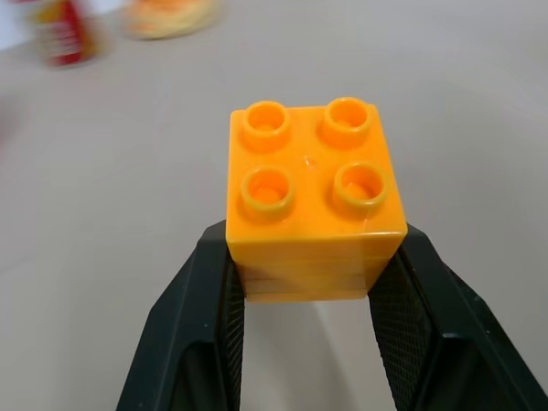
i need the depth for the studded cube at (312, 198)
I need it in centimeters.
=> Around 7.1 cm.
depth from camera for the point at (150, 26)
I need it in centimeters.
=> Roughly 35.1 cm from the viewpoint.
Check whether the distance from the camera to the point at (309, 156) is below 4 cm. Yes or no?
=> No.
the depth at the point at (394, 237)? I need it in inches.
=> Its depth is about 2.7 in.
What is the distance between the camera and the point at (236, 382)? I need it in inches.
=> About 2.8 in.
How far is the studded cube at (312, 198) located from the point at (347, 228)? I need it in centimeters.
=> Roughly 0.9 cm.
